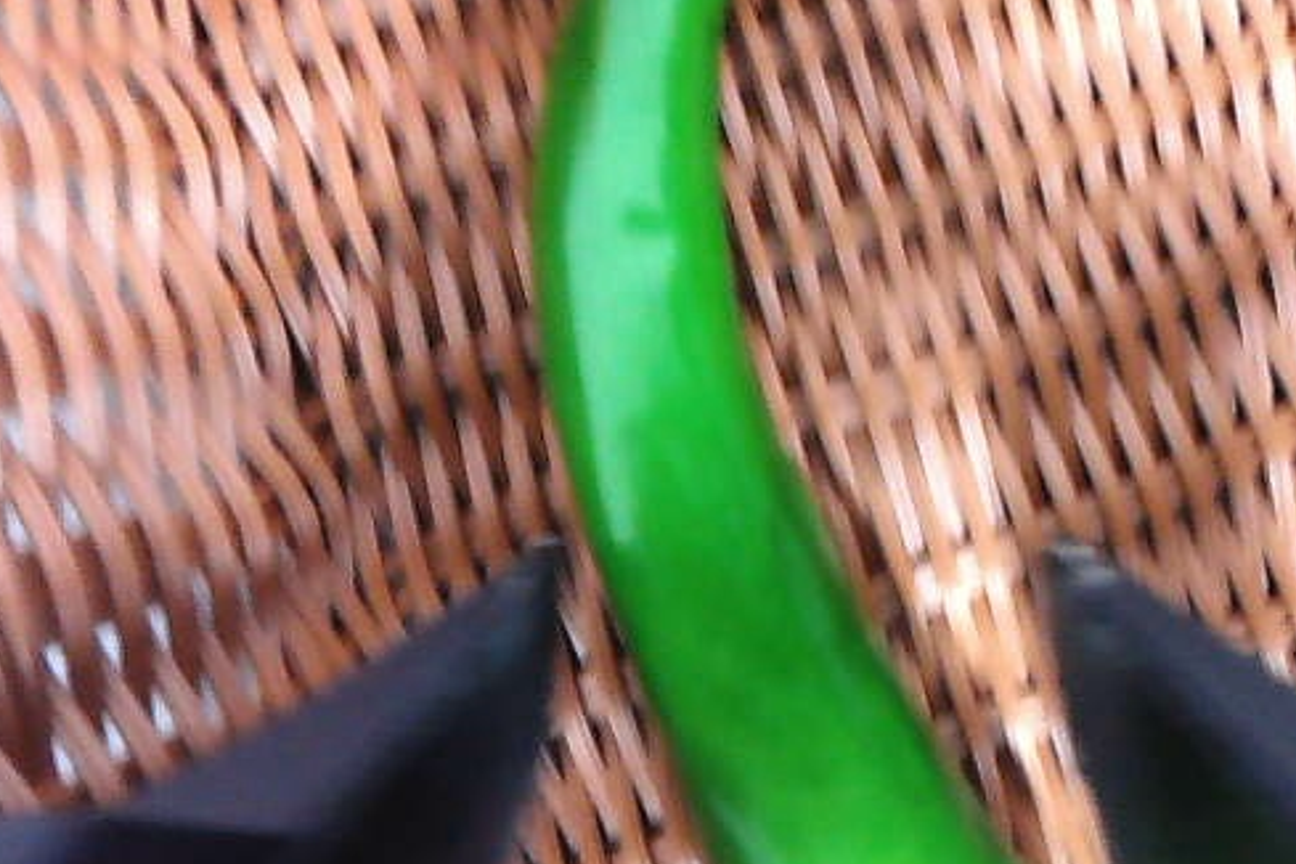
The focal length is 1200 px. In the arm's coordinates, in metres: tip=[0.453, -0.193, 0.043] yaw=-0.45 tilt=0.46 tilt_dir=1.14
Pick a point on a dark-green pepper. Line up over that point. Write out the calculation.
Dark-green pepper: pixel (860, 862)
Where the gripper would land: (806, 578)
Gap right in the image ≈ 0.006 m
Gap up in the image ≈ -0.026 m
Image right, in the arm's axes = (cos(yaw), sin(yaw)) = (cos(-0.45), sin(-0.45)) = (0.900, -0.435)
Image up, in the arm's axes = (-sin(yaw), cos(yaw)) = (0.435, 0.900)
Move = gap right × image right + gap up × image up = 0.006 × (0.900, -0.435) + (-0.026) × (0.435, 0.900) = (-0.006, -0.026) m
New position = tip + move = (0.453, -0.193) + (-0.006, -0.026) = (0.447, -0.219) m
Length of the move = √((-0.006)² + (-0.026)²) = 0.027 m
Lined up before the move (within 0.02 m)? 0.027 ≥ 0.02, so no
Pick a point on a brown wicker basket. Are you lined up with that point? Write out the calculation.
Brown wicker basket: pixel (1178, 94)
Where the gripper would land: (806, 578)
Gap right in the image ≈ 0.047 m
Gap up in the image ≈ 0.058 m
Image right, in the arm's axes = (cos(yaw), sin(yaw)) = (cos(-0.45), sin(-0.45)) = (0.900, -0.435)
Image up, in the arm's axes = (-sin(yaw), cos(yaw)) = (0.435, 0.900)
Move = gap right × image right + gap up × image up = 0.047 × (0.900, -0.435) + 0.058 × (0.435, 0.900) = (0.068, 0.032) m
New position = tip + move = (0.453, -0.193) + (0.068, 0.032) = (0.521, -0.161) m
Length of the move = √(0.068² + 0.032²) = 0.075 m
Lined up (within 0.02 m)? 0.075 ≥ 0.02, so no
